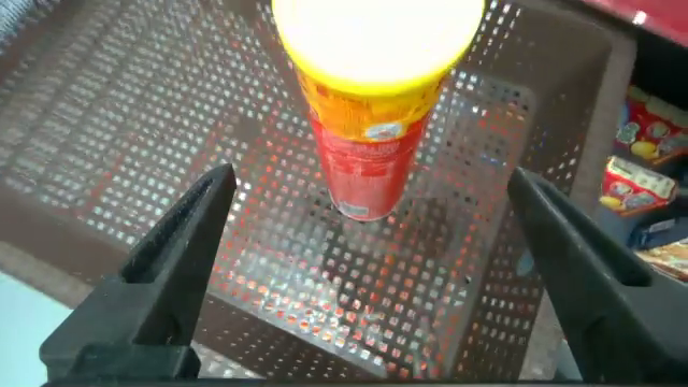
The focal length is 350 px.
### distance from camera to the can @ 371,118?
approximately 132 millimetres

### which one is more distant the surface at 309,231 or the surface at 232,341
the surface at 309,231

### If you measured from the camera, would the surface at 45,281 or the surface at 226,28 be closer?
the surface at 45,281

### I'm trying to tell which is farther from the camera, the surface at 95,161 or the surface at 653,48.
the surface at 95,161

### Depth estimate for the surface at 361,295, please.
approximately 293 millimetres

